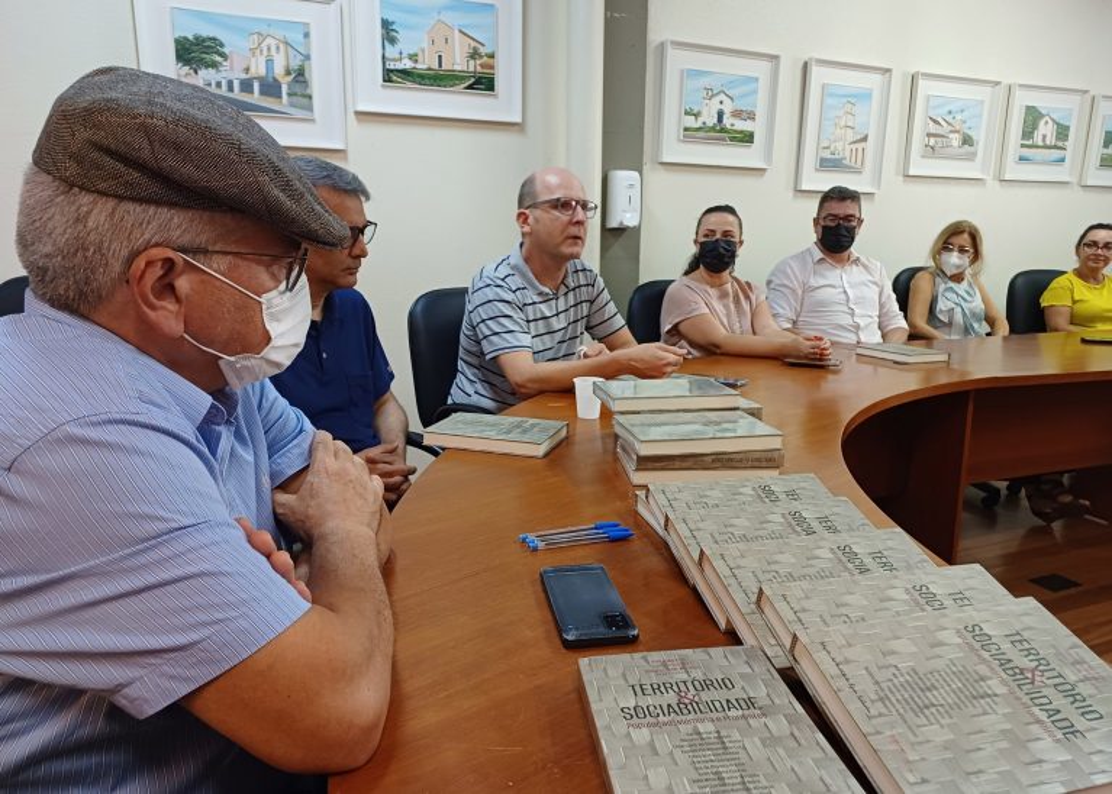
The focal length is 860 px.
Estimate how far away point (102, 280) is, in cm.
74.6
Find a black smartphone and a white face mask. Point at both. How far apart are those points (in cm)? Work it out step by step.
Black smartphone: at (586, 606), depth ≈ 87.8 cm
White face mask: at (279, 328), depth ≈ 88.1 cm
Offset across the image ≈ 42.6 cm
Depth offset = 88.1 - 87.8 = 0.3 cm
Straight-line distance = √(offset across the image² + depth offset²) = √(42.6² + 0.3²) = 42.6 cm
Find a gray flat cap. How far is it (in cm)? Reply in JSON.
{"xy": [179, 154], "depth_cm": 72.9}
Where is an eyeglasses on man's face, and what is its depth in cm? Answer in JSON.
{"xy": [283, 260], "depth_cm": 84.9}
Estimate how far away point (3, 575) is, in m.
0.67
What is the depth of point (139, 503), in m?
0.67
